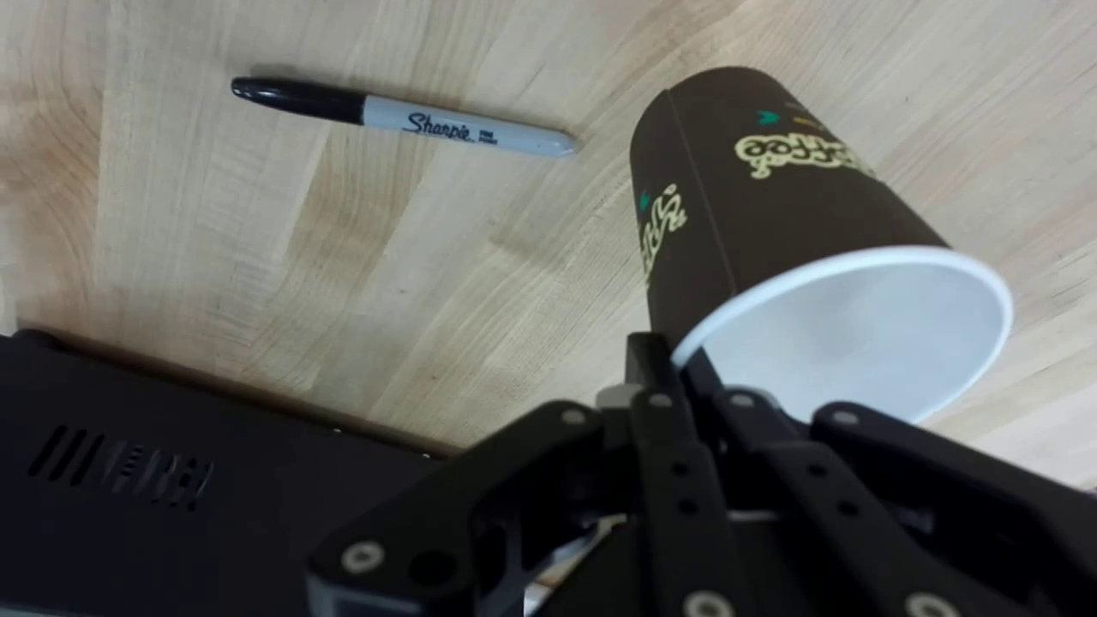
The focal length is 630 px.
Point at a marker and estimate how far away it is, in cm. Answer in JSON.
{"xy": [310, 99], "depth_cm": 25.0}
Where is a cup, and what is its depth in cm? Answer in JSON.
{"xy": [748, 232], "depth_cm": 14.9}
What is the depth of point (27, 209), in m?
0.310
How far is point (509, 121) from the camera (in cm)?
26.5
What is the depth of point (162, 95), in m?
0.260
